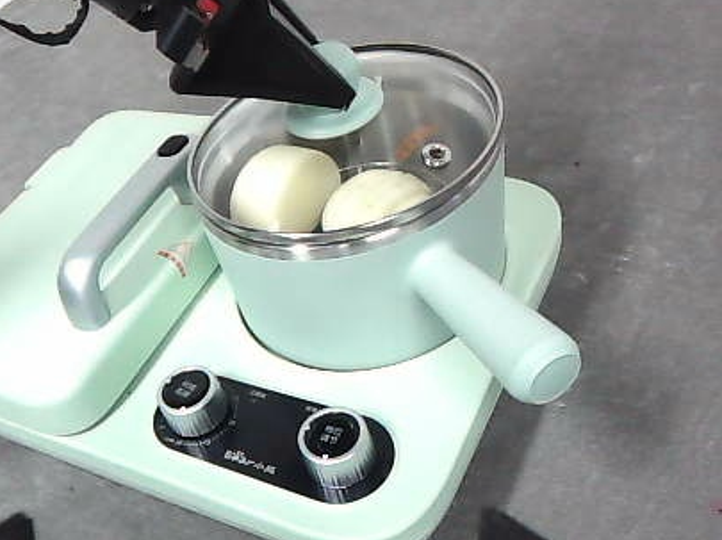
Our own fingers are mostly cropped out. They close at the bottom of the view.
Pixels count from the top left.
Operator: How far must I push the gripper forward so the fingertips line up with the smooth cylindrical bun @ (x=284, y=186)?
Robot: 32.0 cm
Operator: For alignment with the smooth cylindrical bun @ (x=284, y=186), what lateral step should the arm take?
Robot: Right by 1.6 cm
